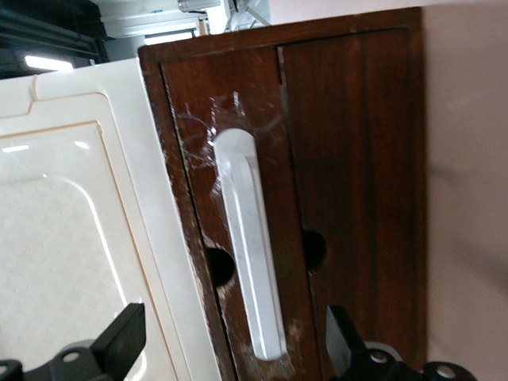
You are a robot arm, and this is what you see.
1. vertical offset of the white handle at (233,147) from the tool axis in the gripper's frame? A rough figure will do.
Up by 8 cm.
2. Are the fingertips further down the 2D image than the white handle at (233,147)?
Yes.
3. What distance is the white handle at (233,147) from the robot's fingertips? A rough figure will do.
11 cm.
